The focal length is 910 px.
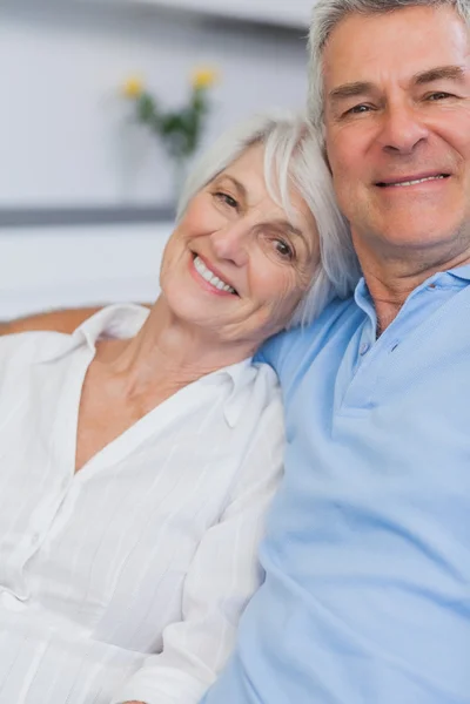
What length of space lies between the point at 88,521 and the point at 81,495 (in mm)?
47

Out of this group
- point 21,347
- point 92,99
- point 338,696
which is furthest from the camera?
point 92,99

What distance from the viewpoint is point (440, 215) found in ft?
4.53

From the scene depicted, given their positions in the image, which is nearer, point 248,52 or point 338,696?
point 338,696

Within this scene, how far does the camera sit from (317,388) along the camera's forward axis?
1.46 metres

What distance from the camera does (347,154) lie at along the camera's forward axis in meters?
1.48

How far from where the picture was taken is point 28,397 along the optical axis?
1.65 metres

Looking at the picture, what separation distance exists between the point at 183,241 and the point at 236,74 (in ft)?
9.26

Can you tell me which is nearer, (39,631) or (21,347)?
(39,631)

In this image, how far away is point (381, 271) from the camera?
1489mm

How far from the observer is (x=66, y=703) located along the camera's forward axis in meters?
1.40

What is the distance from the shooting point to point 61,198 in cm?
383

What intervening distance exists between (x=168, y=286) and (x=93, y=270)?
1.99m

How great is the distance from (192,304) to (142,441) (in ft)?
0.83

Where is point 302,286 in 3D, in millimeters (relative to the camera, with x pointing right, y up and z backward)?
(121, 116, -1623)

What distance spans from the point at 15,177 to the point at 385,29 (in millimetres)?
2512

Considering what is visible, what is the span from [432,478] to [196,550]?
442 mm

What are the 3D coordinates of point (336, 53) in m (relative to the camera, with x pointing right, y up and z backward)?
(0.17, 0.49, -1.50)

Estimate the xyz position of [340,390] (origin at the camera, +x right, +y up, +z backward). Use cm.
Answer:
(16, -6, -142)

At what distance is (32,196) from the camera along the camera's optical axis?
3740 mm

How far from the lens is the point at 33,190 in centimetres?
373

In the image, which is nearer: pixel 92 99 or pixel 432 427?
pixel 432 427

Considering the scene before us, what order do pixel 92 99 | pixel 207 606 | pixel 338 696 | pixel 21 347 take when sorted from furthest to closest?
1. pixel 92 99
2. pixel 21 347
3. pixel 207 606
4. pixel 338 696
